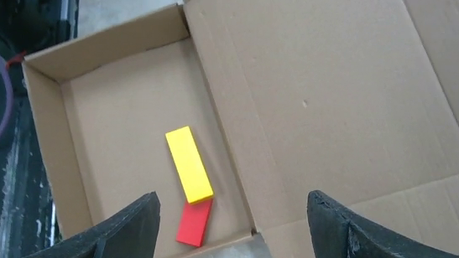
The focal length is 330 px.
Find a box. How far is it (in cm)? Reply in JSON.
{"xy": [329, 79], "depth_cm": 27.0}
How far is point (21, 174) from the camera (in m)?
0.429
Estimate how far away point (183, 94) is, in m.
0.398
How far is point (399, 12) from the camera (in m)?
0.240
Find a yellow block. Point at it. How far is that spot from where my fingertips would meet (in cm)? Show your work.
Where the fingertips would meet: at (232, 198), depth ≈ 15.0 cm
Yellow block: at (191, 171), depth ≈ 36.1 cm
Forward = object depth - fingertip depth = 36.1 - 15.0 = 21.1 cm
Right of the fingertips ≈ -4.7 cm
Down from the fingertips ≈ -0.7 cm
Distance = √(forward² + right² + down²) = √(21.1² + (-4.7)² + (-0.7)²) = 21.6 cm
